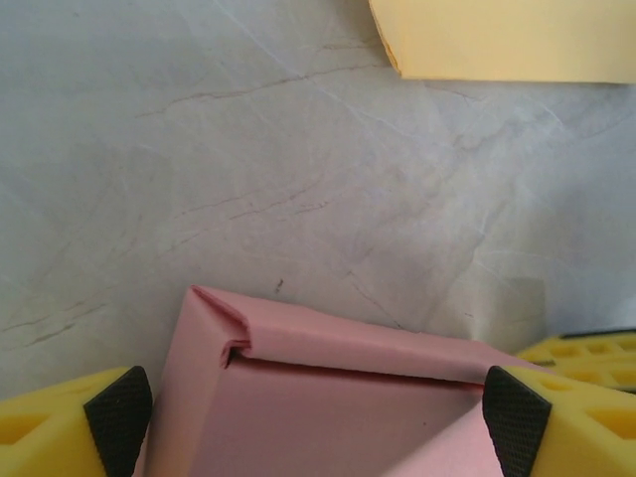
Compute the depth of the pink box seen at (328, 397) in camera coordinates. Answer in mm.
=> Around 84 mm.
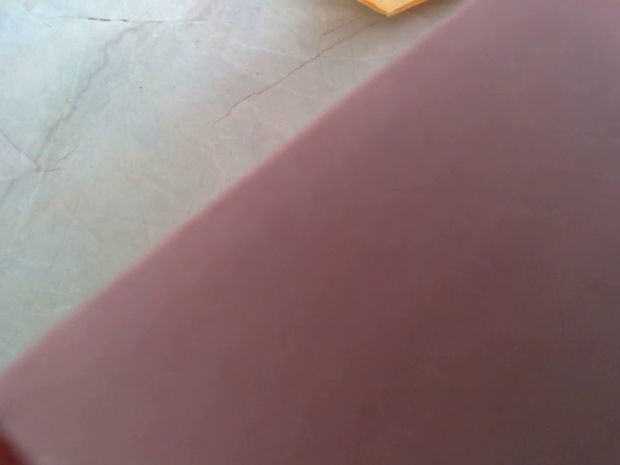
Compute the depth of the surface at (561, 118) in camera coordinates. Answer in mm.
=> Around 129 mm.
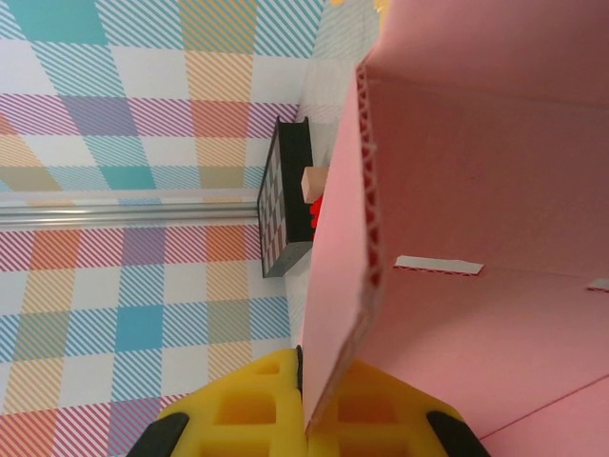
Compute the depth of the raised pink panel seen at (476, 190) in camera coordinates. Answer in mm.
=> Around 89 mm.
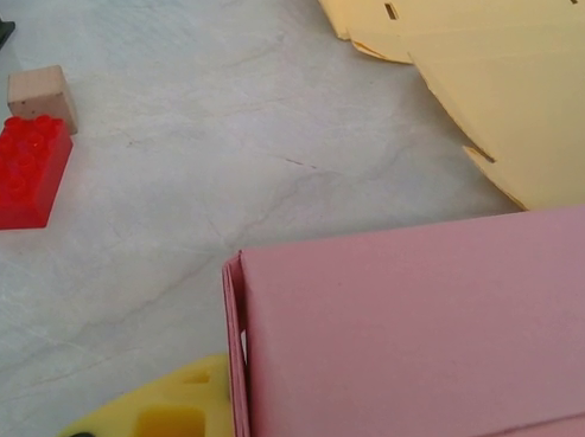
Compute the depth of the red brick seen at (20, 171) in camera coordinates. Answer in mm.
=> Around 215 mm.
